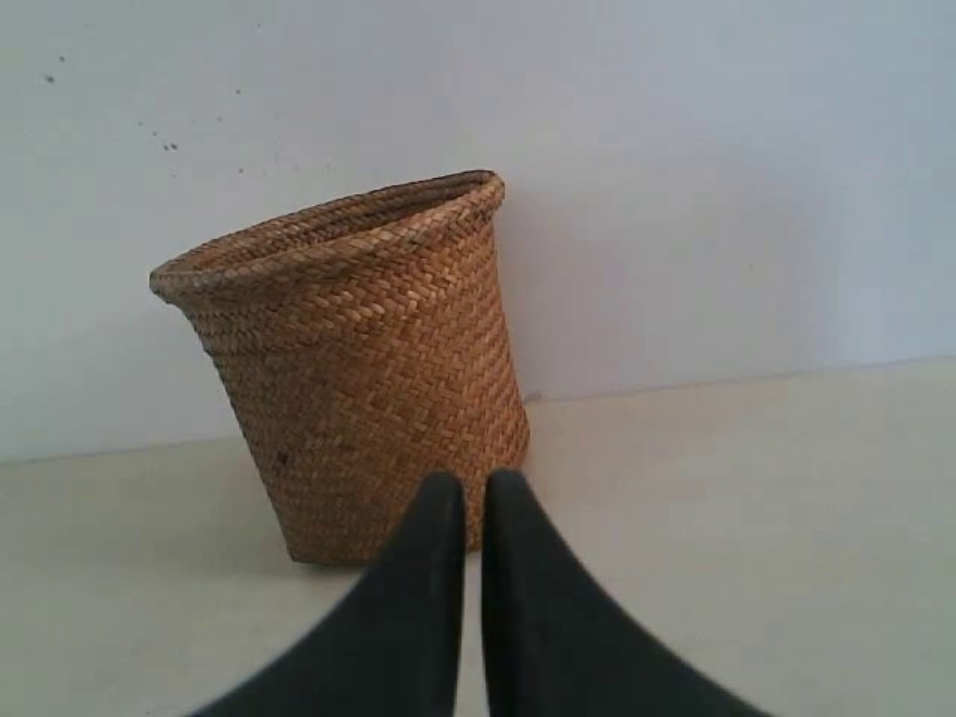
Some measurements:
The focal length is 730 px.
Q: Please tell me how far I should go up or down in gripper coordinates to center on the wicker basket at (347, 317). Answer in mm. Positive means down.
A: +76
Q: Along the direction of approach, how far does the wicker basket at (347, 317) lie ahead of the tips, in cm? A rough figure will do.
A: 32
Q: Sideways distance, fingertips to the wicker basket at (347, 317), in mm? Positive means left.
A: +73
